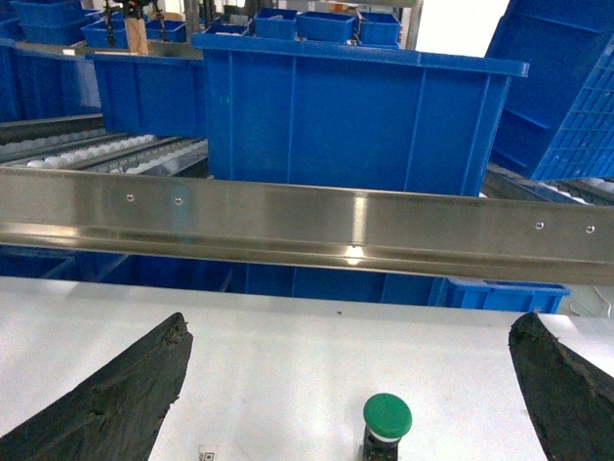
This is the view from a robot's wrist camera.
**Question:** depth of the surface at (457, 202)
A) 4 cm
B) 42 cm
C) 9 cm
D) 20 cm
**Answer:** B) 42 cm

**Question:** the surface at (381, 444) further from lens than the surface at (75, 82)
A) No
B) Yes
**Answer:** A) No

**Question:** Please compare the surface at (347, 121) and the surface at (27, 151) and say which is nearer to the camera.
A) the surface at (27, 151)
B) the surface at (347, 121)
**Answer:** B) the surface at (347, 121)

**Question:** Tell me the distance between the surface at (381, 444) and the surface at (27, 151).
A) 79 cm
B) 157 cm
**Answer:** A) 79 cm

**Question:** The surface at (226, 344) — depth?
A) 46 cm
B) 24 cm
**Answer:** A) 46 cm

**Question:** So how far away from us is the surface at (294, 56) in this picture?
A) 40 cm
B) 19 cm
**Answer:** A) 40 cm

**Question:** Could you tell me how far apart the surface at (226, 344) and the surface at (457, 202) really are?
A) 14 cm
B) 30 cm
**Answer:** B) 30 cm

